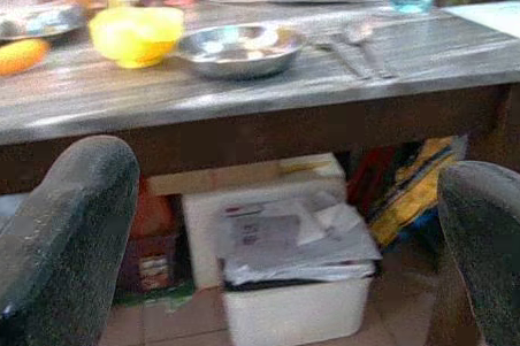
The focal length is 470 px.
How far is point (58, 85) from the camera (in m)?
0.530
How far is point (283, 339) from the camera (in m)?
1.001
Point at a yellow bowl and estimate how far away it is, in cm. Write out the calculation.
Position in the image: (132, 36)
Endpoints: (91, 37), (180, 37)
Size in the image = 180 − 91 = 89 px
Physical size ≈ 10.8 cm
Depth = focal length × physical size / size in the image = 470 × 10.8 / 89 = 57.0 cm
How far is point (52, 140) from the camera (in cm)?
45.7
